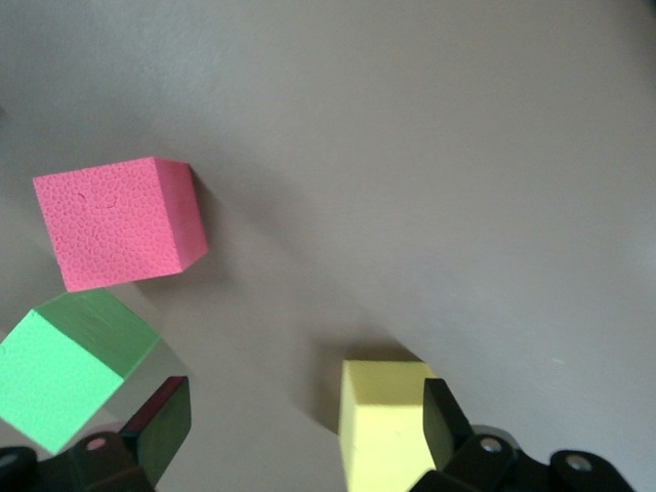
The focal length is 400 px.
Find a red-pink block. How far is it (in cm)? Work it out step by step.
Location: (118, 220)
Edge pixels: (111, 164), (132, 281)
Size in the image = √((132 − 111)² + (281 − 164)²) = 119 px
Real size ≈ 6.0 cm
Distance = focal length × real size / size in the image = 400 × 6.0 / 119 = 20.2 cm
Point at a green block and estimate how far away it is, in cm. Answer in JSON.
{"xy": [73, 369], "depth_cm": 20.9}
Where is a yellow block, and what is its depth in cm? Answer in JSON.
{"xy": [385, 426], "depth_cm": 23.1}
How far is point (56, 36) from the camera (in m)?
0.236
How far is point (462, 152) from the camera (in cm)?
26.8
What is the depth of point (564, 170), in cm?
27.6
